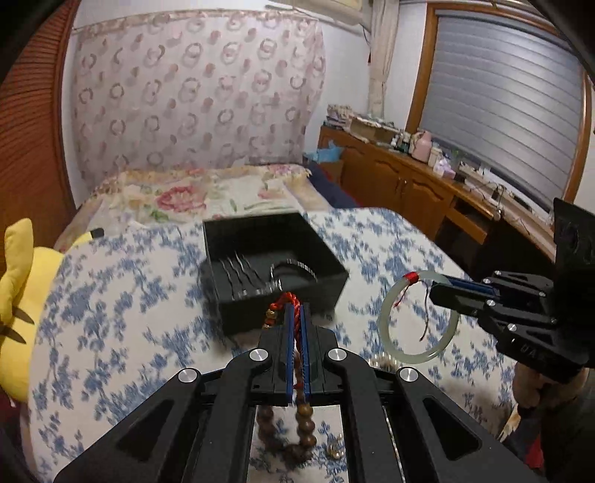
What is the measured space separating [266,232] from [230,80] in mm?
1905

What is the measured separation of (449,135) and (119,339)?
2103mm

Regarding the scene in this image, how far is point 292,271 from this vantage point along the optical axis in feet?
0.963

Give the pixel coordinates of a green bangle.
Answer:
(417, 316)

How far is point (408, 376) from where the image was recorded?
6.4 cm

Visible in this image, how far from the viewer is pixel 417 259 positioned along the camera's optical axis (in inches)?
14.51

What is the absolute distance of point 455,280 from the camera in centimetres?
14.8

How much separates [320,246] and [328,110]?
2.275m

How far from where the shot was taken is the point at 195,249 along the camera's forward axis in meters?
0.302

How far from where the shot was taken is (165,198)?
37.78 inches

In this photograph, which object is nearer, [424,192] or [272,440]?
[272,440]

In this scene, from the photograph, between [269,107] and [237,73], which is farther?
[269,107]

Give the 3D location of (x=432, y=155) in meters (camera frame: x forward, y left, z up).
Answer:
(1.350, -0.989, 0.715)

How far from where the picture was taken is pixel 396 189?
1.468 m

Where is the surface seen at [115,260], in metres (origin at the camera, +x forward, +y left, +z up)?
(0.253, 0.262, -0.011)

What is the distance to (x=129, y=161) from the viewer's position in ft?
4.817

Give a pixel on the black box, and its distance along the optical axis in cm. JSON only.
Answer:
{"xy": [260, 230], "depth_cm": 29.9}

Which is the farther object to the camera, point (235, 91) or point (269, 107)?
point (269, 107)

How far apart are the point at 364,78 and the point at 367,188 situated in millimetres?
1326
